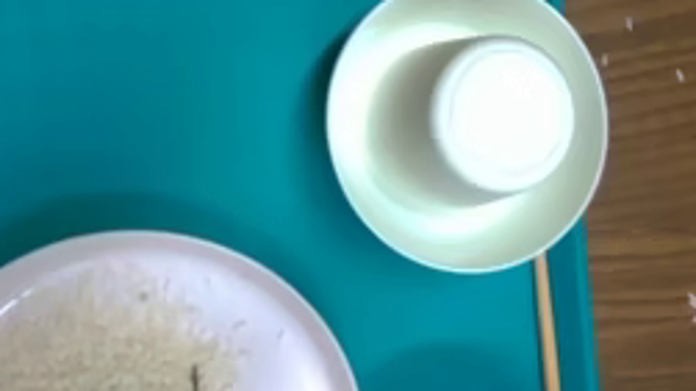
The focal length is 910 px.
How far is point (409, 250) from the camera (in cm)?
36.0
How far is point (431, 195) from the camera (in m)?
0.35
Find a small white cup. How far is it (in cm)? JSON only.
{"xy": [503, 98], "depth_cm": 32.6}
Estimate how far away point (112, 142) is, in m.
0.37
